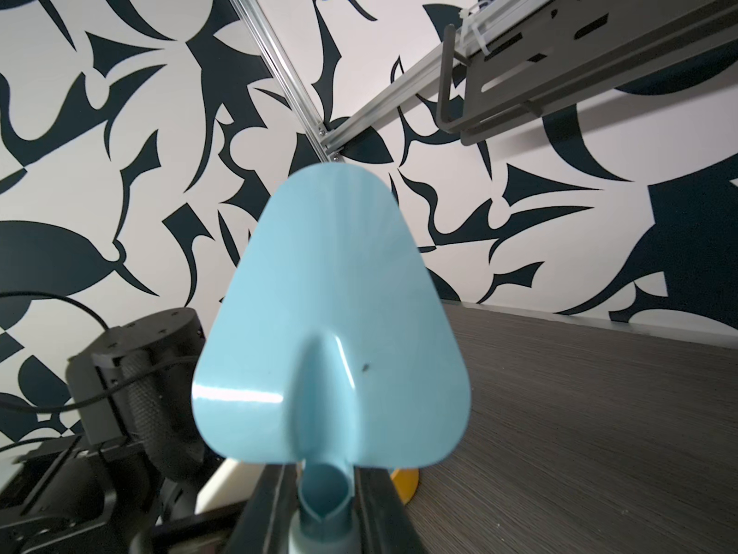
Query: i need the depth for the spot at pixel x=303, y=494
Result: 69 millimeters
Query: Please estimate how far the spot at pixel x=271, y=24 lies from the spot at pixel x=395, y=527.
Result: 733 millimeters
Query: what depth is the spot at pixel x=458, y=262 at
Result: 650 millimeters
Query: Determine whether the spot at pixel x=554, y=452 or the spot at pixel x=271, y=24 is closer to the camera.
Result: the spot at pixel x=554, y=452
